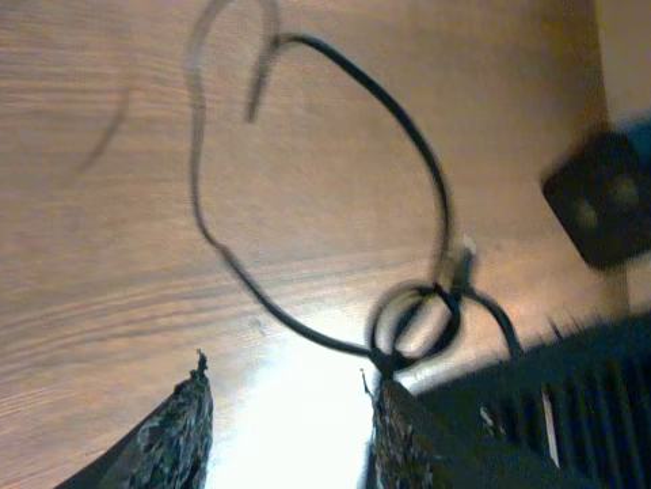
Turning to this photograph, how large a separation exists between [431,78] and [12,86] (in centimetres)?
41.3

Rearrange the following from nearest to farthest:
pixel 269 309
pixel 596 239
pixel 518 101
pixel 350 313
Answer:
pixel 596 239 < pixel 269 309 < pixel 350 313 < pixel 518 101

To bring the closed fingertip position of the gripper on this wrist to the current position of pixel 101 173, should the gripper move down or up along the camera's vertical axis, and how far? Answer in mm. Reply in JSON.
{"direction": "up", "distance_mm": 84}

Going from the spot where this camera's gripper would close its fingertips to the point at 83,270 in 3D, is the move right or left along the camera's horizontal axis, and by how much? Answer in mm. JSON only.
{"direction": "left", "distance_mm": 159}

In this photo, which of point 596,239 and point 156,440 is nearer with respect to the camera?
point 156,440

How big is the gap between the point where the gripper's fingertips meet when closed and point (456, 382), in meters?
0.040

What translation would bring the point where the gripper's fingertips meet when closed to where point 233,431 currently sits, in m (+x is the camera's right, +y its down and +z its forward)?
(-0.068, 0.117, 0.256)

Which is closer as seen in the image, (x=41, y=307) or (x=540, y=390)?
(x=540, y=390)

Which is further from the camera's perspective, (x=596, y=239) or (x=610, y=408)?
(x=596, y=239)

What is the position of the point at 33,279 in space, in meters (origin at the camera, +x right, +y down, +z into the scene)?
(-0.189, 0.022, 0.273)

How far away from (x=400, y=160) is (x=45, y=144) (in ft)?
1.085

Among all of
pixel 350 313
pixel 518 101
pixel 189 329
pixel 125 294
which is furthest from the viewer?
pixel 518 101

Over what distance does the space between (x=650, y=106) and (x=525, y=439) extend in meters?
0.841

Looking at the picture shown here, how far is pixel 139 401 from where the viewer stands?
1.012ft

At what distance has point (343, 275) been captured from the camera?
42.5cm

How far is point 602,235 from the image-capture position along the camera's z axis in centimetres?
15.7

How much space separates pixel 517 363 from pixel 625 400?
2.5 cm

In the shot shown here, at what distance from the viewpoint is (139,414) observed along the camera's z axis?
308 millimetres

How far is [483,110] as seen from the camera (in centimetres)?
56.9

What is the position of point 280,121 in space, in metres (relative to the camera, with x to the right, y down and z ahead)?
(-0.041, -0.109, 0.390)

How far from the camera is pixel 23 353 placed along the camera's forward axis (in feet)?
0.880

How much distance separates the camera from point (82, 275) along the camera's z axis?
290 mm

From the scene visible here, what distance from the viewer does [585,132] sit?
0.733 meters

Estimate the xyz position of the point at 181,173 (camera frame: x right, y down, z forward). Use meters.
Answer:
(-0.112, -0.055, 0.334)

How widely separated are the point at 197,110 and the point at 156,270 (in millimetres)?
130

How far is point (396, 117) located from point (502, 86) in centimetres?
21.5

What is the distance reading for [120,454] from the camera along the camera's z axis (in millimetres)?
61
